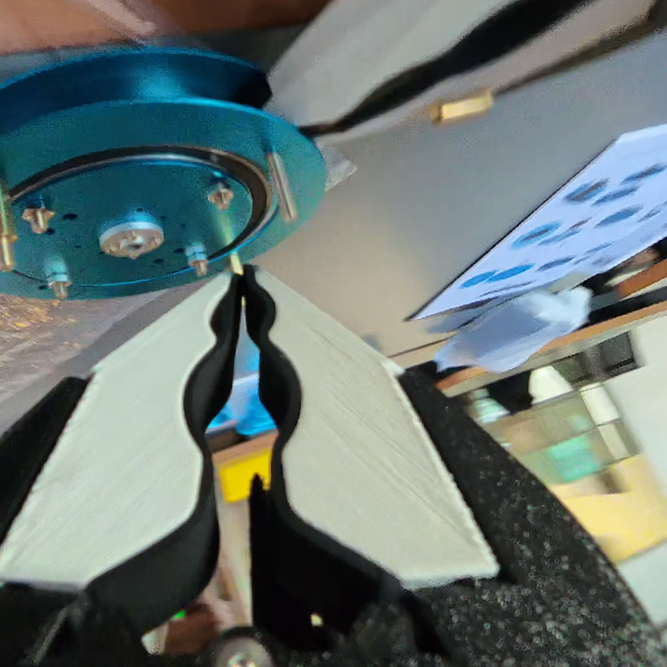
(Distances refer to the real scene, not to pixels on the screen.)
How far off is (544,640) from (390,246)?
1.028 ft

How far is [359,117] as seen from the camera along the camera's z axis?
0.14 metres

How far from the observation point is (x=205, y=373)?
9.6cm

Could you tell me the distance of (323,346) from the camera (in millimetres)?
103

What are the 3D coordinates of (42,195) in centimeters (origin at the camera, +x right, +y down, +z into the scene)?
(-7.5, -3.5, 12.6)

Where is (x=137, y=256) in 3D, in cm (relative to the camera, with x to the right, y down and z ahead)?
(-6.7, -2.6, 16.9)

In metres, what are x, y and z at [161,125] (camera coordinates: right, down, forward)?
(-0.041, -0.048, 0.118)

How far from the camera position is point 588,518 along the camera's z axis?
5.08 meters

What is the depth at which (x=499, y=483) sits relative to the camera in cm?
8.0

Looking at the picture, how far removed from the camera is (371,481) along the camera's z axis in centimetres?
7.7

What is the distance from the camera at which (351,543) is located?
0.07 meters

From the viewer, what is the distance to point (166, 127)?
12.0 centimetres

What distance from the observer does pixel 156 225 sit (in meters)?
0.16
